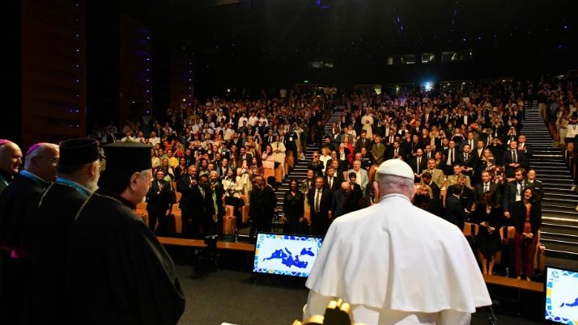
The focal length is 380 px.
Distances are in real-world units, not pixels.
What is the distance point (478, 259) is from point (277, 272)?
3.36 metres

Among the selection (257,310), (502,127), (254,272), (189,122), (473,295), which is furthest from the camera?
(189,122)

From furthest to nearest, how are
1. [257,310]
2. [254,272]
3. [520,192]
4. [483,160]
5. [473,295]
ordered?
[483,160]
[520,192]
[254,272]
[257,310]
[473,295]

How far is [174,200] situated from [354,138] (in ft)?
18.9

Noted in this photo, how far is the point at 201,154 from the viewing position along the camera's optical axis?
10790mm

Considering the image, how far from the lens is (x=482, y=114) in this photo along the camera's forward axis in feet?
40.7

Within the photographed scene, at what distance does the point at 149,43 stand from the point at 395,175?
1844 cm

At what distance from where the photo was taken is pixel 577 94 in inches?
545

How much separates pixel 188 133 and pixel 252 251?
9155 mm

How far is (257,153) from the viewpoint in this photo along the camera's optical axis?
11257 millimetres

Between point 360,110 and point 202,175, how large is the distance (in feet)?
29.7

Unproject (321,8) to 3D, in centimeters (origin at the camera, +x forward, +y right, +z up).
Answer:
(1815, 157, 735)

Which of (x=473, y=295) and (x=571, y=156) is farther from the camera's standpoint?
(x=571, y=156)

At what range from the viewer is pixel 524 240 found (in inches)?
239

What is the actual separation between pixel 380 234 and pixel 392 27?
70.6 feet

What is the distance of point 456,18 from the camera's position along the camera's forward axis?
755 inches

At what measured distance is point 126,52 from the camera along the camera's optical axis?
16.5 meters

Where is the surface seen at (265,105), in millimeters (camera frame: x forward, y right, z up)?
(17216, -1079, 2580)

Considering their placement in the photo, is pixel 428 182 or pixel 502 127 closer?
pixel 428 182

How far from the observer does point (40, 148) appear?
305cm

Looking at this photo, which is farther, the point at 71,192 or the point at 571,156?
the point at 571,156

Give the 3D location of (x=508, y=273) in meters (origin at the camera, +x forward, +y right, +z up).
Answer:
(6.21, 3.61, -1.83)

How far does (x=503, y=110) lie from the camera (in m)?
13.2
